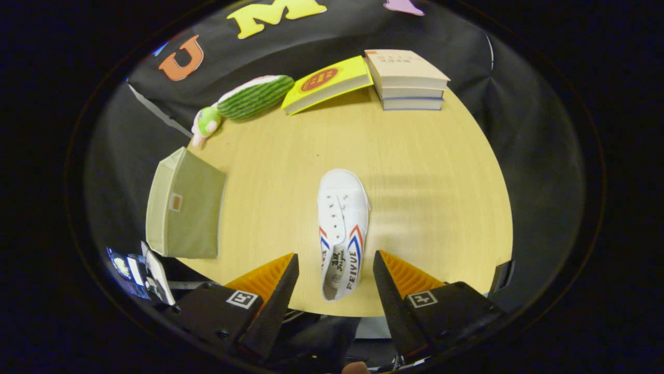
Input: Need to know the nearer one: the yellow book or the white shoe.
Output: white shoe
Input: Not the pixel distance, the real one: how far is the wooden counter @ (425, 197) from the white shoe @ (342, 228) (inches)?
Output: 6.7
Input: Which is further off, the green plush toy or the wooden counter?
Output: green plush toy
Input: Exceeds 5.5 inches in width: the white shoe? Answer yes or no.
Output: no
